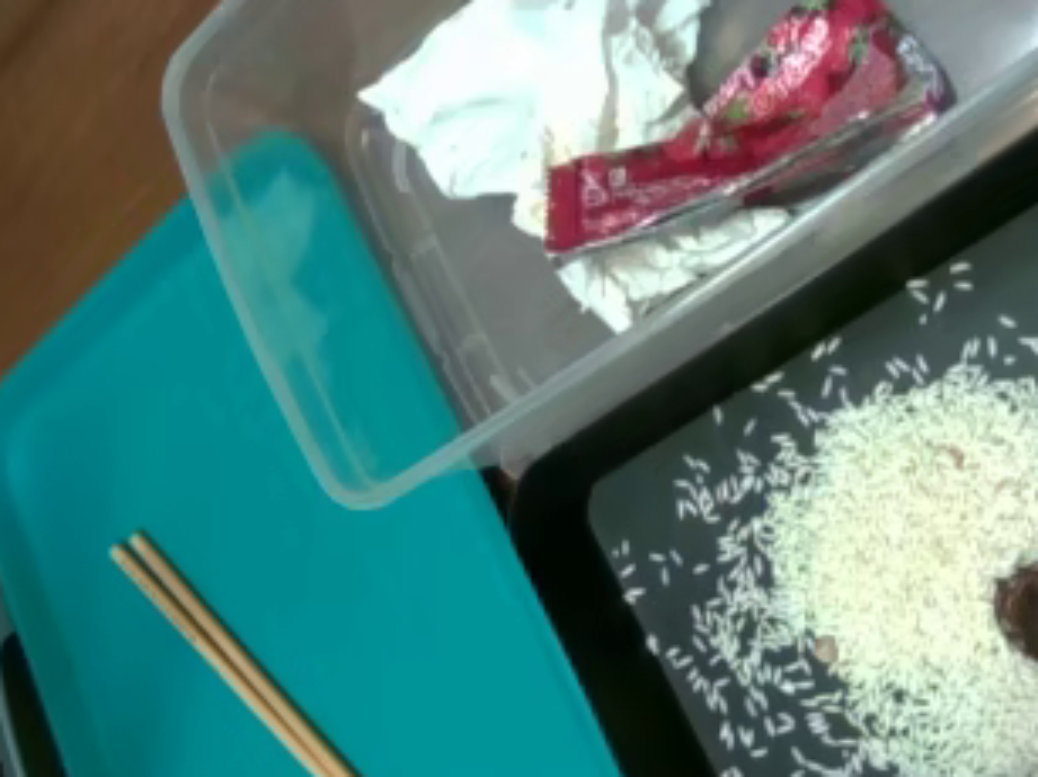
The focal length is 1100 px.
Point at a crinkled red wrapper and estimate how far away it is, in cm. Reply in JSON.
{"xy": [840, 76], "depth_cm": 35.1}
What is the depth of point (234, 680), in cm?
51.4
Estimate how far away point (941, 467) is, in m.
0.35
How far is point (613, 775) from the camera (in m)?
0.41
